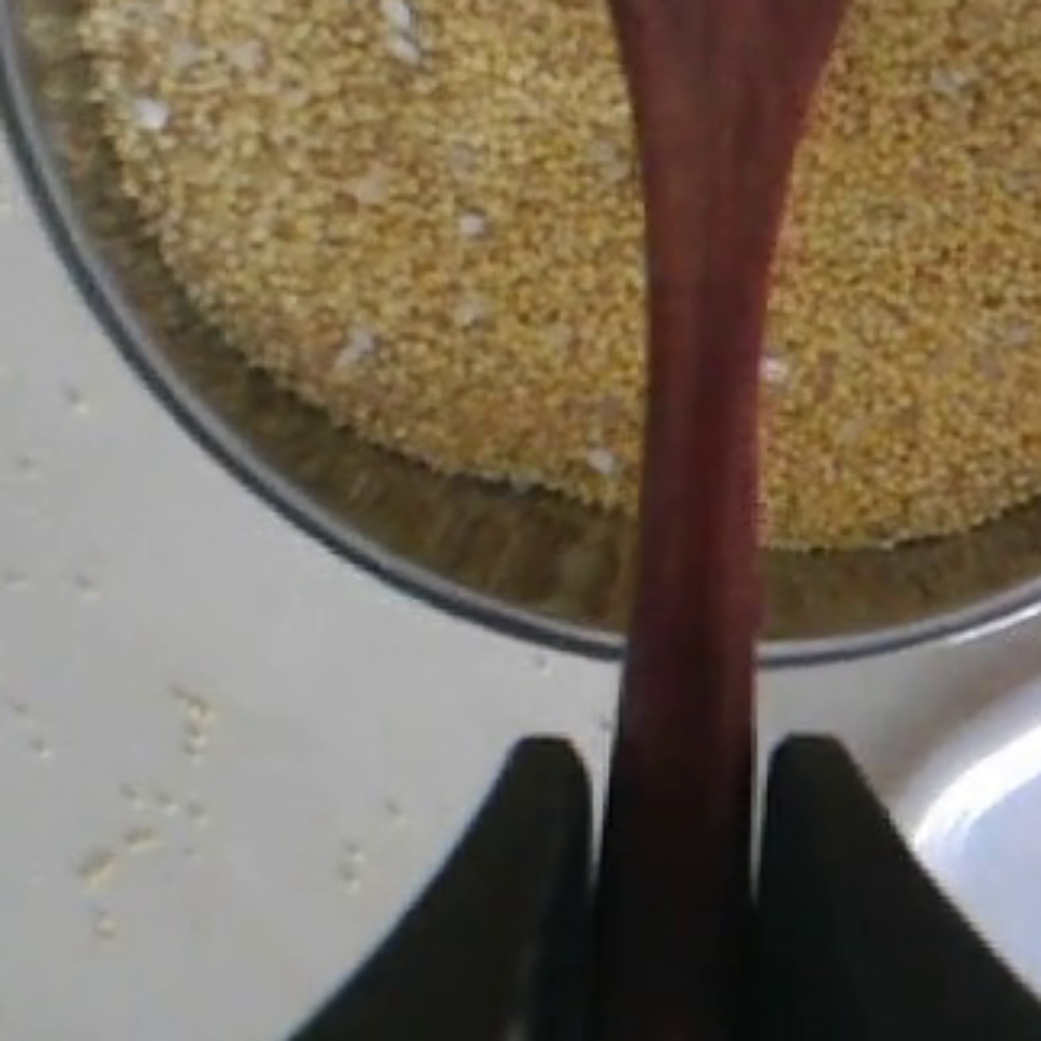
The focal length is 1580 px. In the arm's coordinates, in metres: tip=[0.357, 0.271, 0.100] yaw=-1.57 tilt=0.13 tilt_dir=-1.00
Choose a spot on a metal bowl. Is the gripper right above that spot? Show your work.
Metal bowl: at (536, 565)
Going straight down, the gripper lands at: (674, 853)
Error right in the picture ≈ -0.009 m
Error up in the picture ≈ 0.005 m
Picture right, in the arm's axes = (cos(yaw), sin(yaw)) = (cos(-1.57), sin(-1.57)) = (0.001, -1.000)
Picture up, in the arm's axes = (-sin(yaw), cos(yaw)) = (1.000, 0.001)
Move = error right * picture right + error up * picture up = -0.009 * (0.001, -1.000) + 0.005 * (1.000, 0.001) = (0.005, 0.009) m
New position = tip + move = (0.357, 0.271) + (0.005, 0.009) = (0.362, 0.280) m
Length of the move = sqrt(0.005^2 + 0.009^2) = 0.010 m
Lined up (within 0.02 m)? 0.010 < 0.02, so yes
